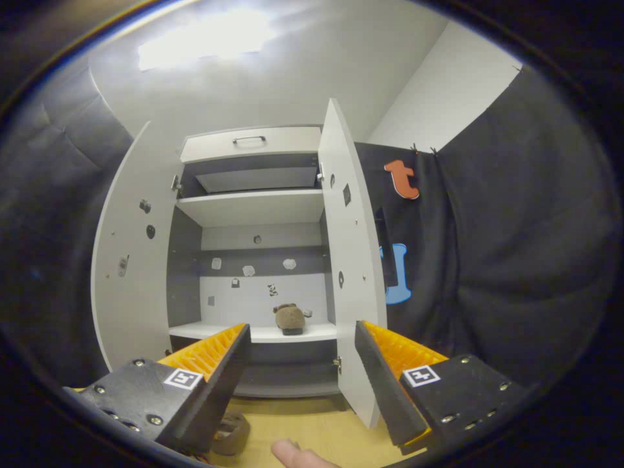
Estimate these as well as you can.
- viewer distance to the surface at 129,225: 324 mm.
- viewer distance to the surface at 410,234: 962 mm.
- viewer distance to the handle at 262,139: 656 mm.
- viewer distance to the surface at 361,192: 318 mm.
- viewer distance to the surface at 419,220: 990 mm.
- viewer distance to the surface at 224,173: 733 mm.
